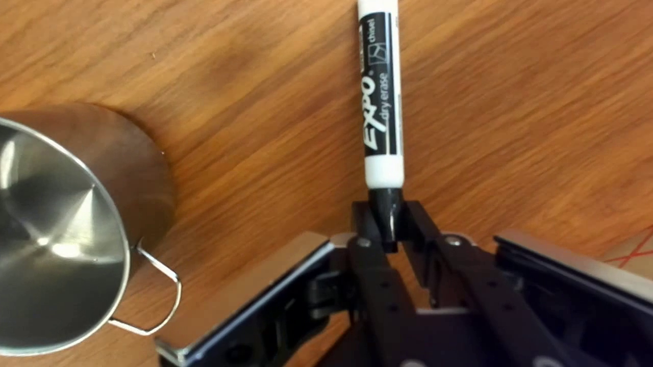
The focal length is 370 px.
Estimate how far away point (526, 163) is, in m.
0.22
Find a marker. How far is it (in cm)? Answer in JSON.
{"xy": [388, 162], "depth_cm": 16.3}
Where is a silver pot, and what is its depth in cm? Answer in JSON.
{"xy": [87, 195], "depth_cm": 20.6}
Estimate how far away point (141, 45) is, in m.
0.19
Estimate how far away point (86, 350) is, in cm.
24.2
